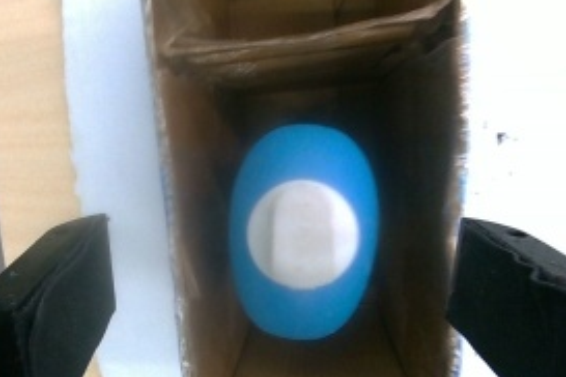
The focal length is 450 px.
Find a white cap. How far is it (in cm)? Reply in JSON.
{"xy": [303, 233], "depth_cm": 14.1}
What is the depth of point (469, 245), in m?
0.09
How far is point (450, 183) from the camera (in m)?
0.15
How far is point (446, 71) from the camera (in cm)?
15.0
